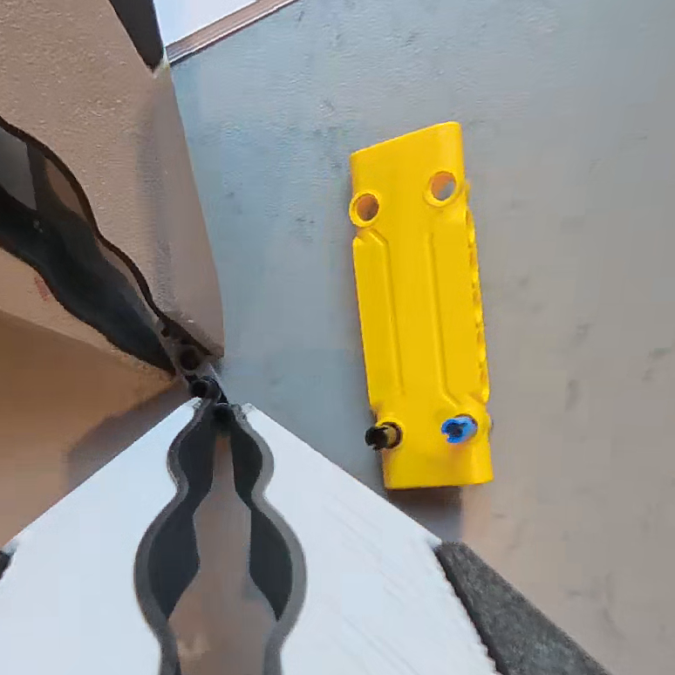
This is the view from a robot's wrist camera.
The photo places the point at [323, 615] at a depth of 8.1 cm.
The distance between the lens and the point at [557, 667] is 7.7 cm.
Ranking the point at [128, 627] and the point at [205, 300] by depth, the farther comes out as the point at [205, 300].
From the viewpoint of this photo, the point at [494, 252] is 16.9 cm away.
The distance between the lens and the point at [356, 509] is 10.3 cm.
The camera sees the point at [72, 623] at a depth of 7.5 cm.
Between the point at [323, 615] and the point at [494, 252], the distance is 10.7 cm.
